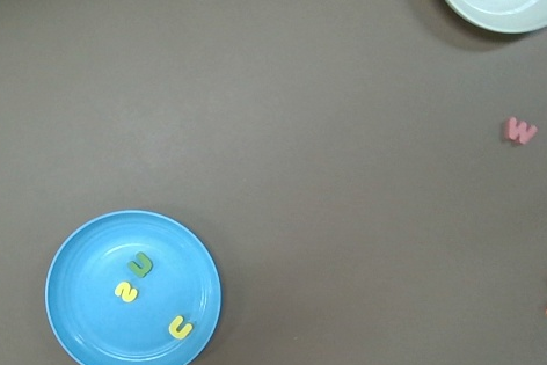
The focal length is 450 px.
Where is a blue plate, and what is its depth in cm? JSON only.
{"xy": [114, 336], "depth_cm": 52.6}
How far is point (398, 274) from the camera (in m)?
0.543
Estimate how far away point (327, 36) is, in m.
0.512
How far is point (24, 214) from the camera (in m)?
0.515
